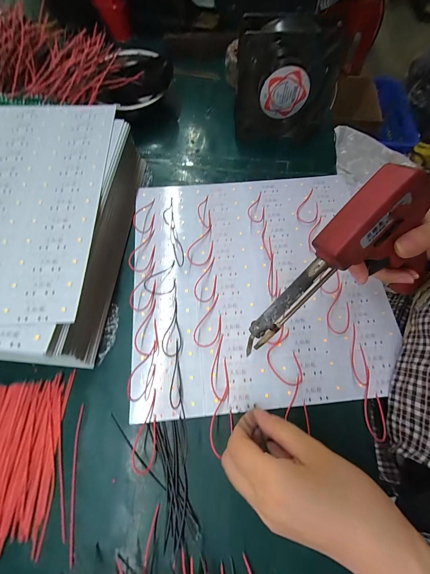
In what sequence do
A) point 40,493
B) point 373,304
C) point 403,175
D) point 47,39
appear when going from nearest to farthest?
point 403,175
point 40,493
point 373,304
point 47,39

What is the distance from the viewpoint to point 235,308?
0.27m

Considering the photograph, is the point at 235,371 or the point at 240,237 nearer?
the point at 235,371

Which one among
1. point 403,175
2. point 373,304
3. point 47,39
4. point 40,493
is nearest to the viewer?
point 403,175

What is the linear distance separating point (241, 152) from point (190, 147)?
73mm

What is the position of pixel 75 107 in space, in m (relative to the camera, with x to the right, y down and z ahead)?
(-0.169, -0.216, 0.305)

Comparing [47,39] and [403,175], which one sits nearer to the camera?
[403,175]

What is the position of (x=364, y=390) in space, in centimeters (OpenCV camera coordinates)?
(14.4, 10.0, 24.2)

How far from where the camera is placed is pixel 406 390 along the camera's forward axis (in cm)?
22.1

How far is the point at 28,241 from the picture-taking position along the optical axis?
237 mm

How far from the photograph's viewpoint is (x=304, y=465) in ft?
0.57

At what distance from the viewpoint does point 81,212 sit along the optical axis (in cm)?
24.9

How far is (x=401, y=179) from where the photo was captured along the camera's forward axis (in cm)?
17.3

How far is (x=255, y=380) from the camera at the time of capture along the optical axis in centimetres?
24.6

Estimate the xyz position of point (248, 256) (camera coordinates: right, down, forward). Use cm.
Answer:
(4.0, -3.5, 29.8)

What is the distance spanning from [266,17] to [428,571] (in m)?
0.48

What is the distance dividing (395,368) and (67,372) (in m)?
0.32

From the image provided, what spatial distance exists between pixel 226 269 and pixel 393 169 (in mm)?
173

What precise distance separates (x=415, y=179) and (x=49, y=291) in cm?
29.2

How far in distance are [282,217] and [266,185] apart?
53 millimetres

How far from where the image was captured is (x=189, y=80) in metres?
0.42

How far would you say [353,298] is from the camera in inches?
10.95

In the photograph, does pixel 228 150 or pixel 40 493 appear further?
pixel 228 150
